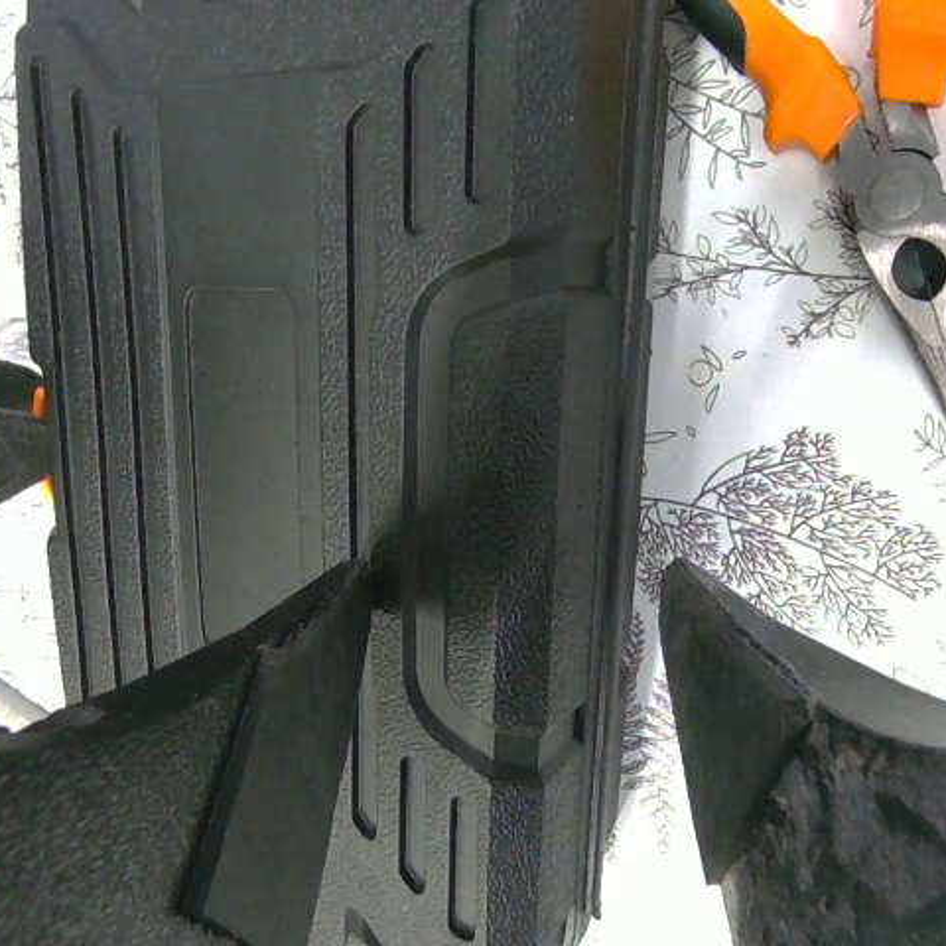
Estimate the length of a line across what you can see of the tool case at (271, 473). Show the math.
Actual size ≈ 13.8 cm
Edge pixels: (56, 473), (639, 473)
Apparent size = 639 - 56 = 583 px
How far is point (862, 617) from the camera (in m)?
0.176
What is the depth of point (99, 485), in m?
0.177
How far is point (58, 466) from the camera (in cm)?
18.4
